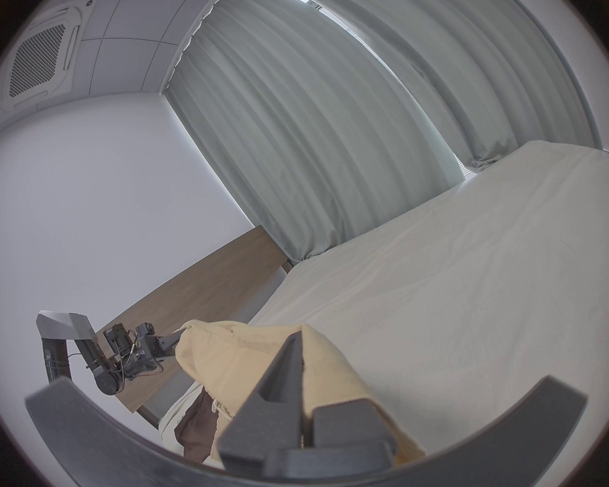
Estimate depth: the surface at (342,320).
20.2 inches.
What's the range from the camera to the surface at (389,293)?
18.9 inches.
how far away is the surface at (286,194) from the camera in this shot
51.1 inches.
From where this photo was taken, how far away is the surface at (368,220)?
45.0 inches.
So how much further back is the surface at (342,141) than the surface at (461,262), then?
23.6 inches.
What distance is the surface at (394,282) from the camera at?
20.1 inches.
